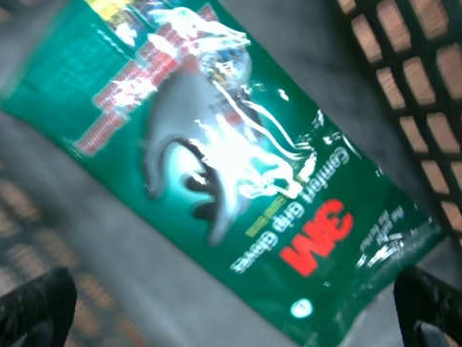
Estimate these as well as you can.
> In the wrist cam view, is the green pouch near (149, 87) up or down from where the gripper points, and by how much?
Go 0.032 m up.
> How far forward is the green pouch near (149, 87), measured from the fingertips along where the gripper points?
About 0.147 m, forward only.
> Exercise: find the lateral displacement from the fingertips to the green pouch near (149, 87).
Looks like 0.059 m to the left.
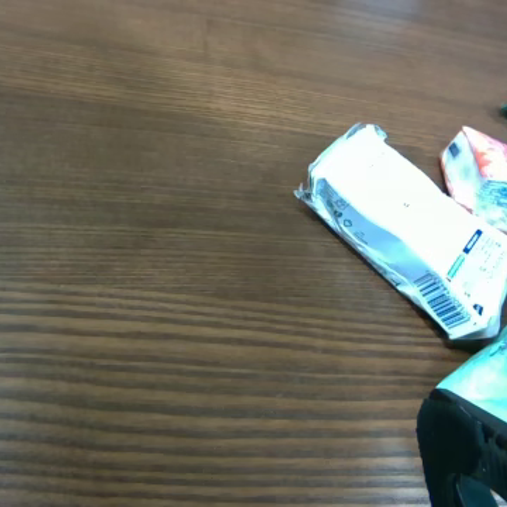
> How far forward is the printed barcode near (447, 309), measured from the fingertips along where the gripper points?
About 0.125 m, forward only.
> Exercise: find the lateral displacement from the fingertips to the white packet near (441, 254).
Looks like 0.132 m to the right.
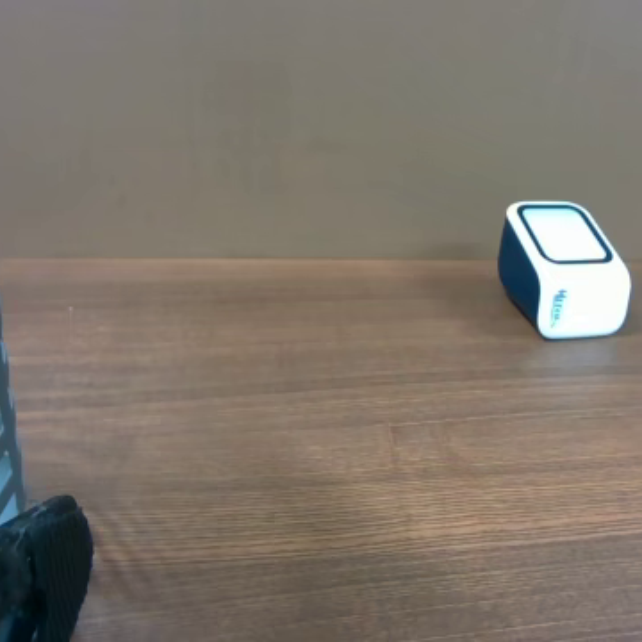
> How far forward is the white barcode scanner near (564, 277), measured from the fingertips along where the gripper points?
About 0.388 m, forward only.
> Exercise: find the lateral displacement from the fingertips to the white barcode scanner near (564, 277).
Looks like 0.146 m to the right.
